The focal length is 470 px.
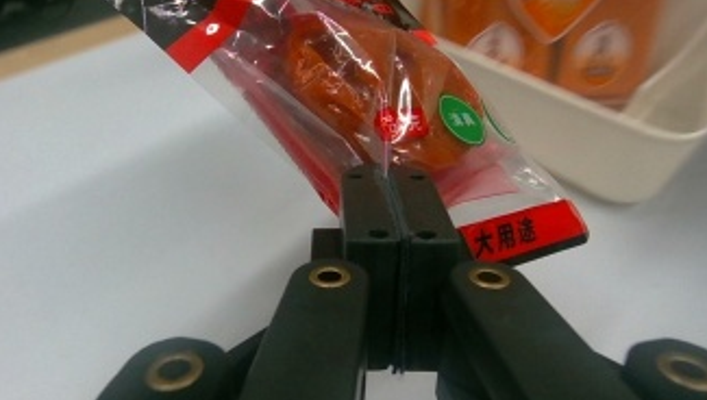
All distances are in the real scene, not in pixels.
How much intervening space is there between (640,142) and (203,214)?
20.4 cm

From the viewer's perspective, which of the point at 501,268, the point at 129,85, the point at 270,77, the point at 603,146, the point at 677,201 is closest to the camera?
the point at 501,268

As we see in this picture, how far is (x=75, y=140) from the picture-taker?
264 millimetres

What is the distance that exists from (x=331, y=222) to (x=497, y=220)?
11.6 centimetres

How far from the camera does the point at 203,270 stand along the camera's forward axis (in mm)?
206

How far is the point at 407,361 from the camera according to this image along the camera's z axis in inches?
3.46

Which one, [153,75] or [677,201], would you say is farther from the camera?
[153,75]

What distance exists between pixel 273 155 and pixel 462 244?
0.624 feet

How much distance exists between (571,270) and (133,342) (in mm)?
190

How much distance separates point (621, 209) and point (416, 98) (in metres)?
0.169

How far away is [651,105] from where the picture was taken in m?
0.274

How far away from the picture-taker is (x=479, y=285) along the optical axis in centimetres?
7.4

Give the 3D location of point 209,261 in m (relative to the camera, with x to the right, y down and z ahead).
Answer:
(-0.064, 0.028, 0.209)

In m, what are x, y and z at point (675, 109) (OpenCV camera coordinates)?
(0.181, -0.051, 0.267)

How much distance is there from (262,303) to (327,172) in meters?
0.087

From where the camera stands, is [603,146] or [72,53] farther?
[72,53]

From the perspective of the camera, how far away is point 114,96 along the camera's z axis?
0.295 metres

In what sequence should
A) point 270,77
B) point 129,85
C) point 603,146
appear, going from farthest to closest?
point 129,85 → point 603,146 → point 270,77

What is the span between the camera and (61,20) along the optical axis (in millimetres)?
1772

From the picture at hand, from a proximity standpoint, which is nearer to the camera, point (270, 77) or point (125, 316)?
point (270, 77)

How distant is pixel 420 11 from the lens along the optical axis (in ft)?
0.909

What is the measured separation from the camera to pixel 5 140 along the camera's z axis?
261mm

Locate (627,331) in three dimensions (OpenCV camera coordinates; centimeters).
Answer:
(11.5, 5.5, 19.5)
